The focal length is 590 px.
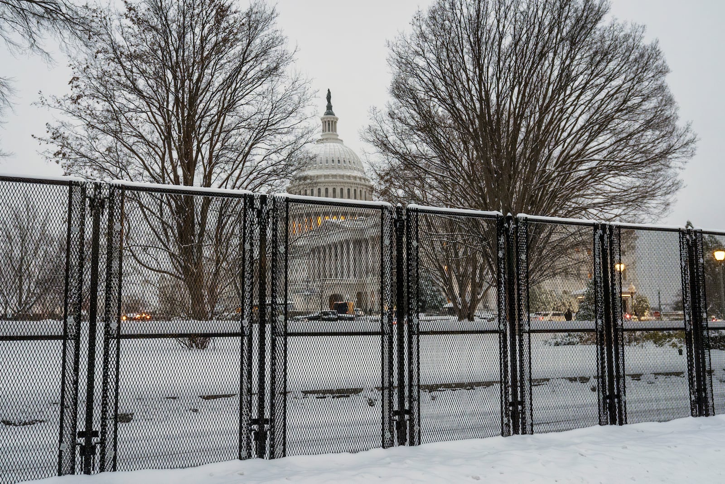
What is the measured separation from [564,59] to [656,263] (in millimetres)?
11651

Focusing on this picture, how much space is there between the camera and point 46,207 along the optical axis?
19.3 ft

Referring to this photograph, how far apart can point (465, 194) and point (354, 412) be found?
15.4m

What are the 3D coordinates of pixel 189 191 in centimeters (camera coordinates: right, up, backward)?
(-184, 53, -623)

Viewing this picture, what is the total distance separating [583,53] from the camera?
64.6ft

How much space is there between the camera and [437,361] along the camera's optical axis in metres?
7.45

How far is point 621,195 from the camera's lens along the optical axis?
21562 millimetres

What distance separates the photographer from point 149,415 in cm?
611

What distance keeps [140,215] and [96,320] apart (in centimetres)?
119

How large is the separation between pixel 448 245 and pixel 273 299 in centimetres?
328

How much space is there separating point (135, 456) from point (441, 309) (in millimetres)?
3962

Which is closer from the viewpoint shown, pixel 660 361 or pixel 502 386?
pixel 502 386

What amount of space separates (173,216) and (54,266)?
1527 millimetres

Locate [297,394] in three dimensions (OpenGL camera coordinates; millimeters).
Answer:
(-767, -1795, -6930)

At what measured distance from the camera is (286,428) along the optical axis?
22.1ft

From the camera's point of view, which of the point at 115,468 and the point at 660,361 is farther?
the point at 660,361

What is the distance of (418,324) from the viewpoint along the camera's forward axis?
7301 mm

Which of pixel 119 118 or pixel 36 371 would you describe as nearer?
pixel 36 371

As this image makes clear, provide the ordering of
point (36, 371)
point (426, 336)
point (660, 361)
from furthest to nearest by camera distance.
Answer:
1. point (660, 361)
2. point (426, 336)
3. point (36, 371)

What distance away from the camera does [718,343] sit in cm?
1279

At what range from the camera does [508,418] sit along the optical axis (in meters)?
7.82

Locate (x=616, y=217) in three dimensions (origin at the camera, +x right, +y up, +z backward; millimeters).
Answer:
(9570, 937, -22109)

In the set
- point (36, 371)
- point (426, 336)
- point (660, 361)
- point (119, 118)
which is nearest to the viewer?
point (36, 371)
